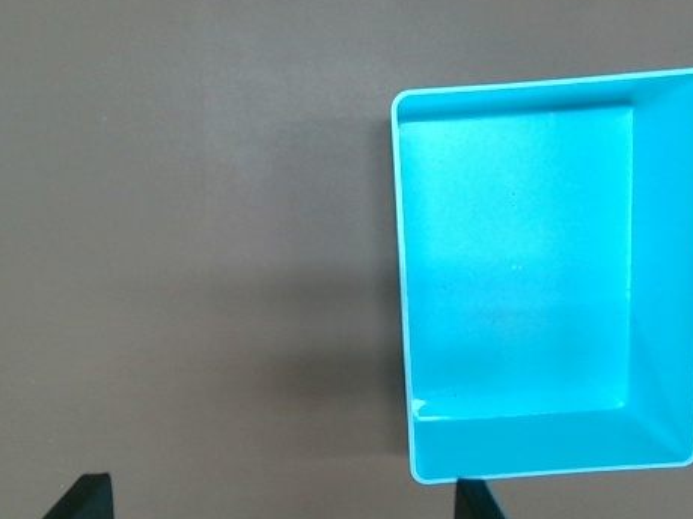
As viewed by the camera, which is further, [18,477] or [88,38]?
[18,477]

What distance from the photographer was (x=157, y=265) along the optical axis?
552 millimetres

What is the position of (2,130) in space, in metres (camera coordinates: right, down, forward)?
(-0.319, -0.120, 0.531)

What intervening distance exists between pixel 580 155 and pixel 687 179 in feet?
0.31

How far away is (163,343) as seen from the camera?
0.56m

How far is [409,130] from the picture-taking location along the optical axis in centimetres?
53.9

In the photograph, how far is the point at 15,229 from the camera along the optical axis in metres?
0.54

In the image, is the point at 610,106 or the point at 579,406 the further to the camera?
the point at 579,406

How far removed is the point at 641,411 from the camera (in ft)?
1.84

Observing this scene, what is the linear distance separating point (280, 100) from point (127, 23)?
0.15 metres

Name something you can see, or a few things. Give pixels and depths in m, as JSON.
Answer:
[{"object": "blue box", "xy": [550, 280], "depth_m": 0.562}]

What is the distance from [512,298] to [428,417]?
0.473 feet

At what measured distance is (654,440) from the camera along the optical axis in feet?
1.72

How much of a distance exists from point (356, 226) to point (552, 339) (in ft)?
0.72

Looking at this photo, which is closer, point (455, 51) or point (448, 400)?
point (455, 51)

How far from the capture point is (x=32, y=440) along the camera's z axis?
0.57 metres

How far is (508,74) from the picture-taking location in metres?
0.54

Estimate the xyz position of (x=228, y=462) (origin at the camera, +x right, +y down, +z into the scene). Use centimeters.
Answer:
(-12.1, 20.7, 58.2)
